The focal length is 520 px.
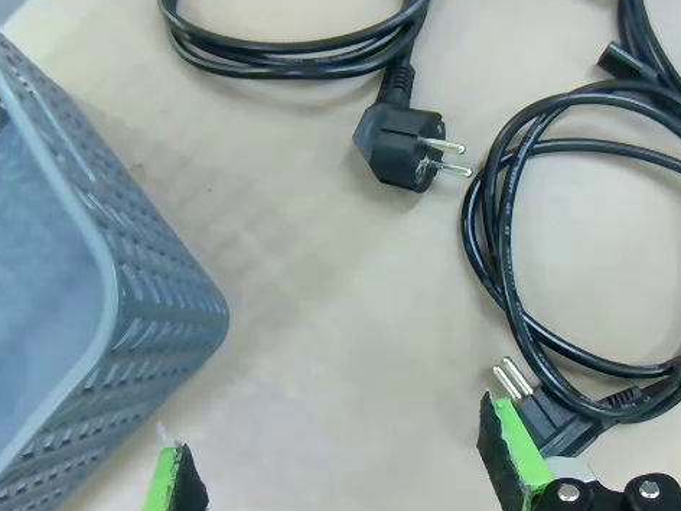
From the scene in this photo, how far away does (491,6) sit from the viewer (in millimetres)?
260

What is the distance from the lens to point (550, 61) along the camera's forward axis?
252 millimetres

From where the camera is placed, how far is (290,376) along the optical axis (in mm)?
241

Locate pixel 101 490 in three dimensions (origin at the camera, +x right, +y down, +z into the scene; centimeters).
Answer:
(-12.9, 12.4, 24.1)

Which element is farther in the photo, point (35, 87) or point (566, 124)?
point (566, 124)

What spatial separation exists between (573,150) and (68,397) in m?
0.240

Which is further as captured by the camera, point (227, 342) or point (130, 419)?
point (227, 342)

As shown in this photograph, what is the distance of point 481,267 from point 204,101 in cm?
16.6

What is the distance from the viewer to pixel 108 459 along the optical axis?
242 mm

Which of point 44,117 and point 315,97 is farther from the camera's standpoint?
point 315,97

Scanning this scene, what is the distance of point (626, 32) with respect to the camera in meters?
0.244

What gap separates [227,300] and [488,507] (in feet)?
0.530

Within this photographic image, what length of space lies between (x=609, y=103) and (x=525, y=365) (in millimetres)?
138

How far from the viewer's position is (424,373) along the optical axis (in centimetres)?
23.5

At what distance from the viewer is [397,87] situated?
0.243 metres

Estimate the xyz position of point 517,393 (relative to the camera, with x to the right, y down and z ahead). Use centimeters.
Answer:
(8.2, 6.3, 22.6)

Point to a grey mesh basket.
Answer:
(25, 227)

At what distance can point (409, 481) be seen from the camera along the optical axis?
0.228 m
